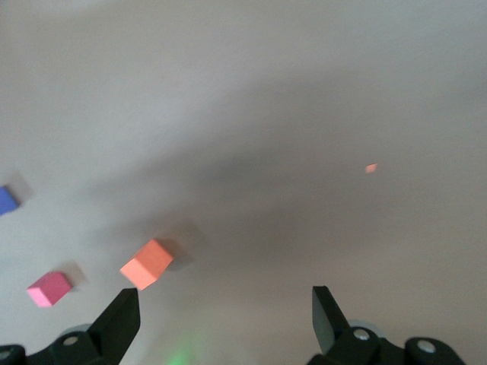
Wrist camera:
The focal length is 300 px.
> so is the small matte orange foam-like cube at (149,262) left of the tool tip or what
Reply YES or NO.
YES
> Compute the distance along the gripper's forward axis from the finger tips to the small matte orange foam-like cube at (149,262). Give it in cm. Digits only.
38.0
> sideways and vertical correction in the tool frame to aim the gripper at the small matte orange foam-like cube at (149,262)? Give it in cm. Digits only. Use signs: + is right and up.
[-16.7, -13.5]
